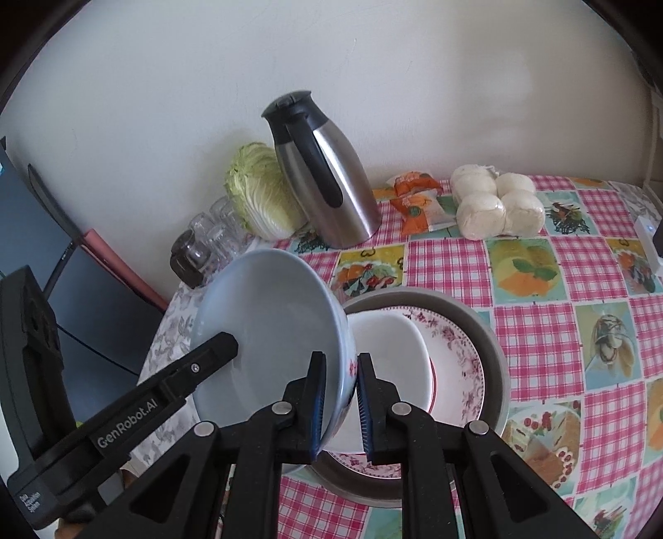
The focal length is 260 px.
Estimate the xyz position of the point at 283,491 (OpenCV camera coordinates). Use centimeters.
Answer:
(-6.6, 25.2, 24.4)

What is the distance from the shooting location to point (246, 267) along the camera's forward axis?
137mm

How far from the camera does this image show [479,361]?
0.207 meters

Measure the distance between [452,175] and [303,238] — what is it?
1.036ft

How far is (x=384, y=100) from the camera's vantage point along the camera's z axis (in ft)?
1.229

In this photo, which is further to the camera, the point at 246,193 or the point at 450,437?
the point at 246,193

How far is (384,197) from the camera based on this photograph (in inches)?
19.35

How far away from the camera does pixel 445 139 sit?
0.410 metres

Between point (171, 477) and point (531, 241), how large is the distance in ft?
1.474

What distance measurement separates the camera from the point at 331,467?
0.671 feet

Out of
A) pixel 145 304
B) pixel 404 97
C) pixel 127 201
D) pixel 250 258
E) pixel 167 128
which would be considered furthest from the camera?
pixel 145 304

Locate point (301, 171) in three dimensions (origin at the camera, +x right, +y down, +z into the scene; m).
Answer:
(-0.051, -0.179, 0.345)

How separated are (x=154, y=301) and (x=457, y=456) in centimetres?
175.4

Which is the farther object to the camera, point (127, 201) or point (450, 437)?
point (127, 201)

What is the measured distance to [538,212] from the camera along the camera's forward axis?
0.858ft

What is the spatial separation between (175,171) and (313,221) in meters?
0.519

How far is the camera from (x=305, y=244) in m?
0.503

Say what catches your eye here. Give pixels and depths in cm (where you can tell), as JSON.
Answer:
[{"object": "white dish", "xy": [394, 361]}, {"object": "pink checked cloth", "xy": [535, 348], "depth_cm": 22.9}, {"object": "floral plate", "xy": [460, 365], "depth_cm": 23.0}, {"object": "steel thermos jug", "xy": [327, 183], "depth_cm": 29.8}, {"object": "grey metal pan", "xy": [493, 344], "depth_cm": 20.8}, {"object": "pale blue bowl", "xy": [273, 328], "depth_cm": 14.8}]
